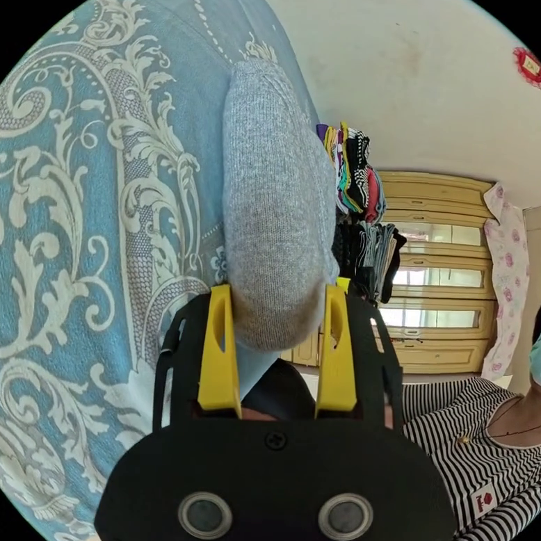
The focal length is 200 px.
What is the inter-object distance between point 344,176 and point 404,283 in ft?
3.81

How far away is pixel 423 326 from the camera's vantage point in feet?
4.50

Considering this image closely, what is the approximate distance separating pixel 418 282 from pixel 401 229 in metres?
0.48

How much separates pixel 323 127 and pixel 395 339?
1702 mm

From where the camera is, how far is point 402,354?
4.724ft

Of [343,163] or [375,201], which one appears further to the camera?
[375,201]

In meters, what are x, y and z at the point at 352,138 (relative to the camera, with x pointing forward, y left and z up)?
(0.782, -0.384, 0.647)

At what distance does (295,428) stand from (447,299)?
199.0 cm

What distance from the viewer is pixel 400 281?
1.47 metres

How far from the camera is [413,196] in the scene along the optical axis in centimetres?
135.0

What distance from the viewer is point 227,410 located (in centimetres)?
5.8

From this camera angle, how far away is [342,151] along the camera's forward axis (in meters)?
0.81

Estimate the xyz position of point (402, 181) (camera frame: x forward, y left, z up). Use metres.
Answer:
(1.389, -1.135, 0.806)

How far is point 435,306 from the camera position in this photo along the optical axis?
1326 millimetres

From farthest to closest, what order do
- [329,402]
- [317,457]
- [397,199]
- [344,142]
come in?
[397,199] → [344,142] → [329,402] → [317,457]

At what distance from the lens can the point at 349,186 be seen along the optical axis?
816 mm

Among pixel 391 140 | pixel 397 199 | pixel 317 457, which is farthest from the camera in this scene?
pixel 397 199

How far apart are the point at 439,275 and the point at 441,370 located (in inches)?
36.83

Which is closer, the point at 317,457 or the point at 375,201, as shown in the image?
the point at 317,457

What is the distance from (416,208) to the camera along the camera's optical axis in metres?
1.35

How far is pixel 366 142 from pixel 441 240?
3.901 ft

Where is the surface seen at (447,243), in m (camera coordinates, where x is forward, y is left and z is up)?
(1.265, -1.524, 0.286)

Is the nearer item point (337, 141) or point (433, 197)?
point (337, 141)
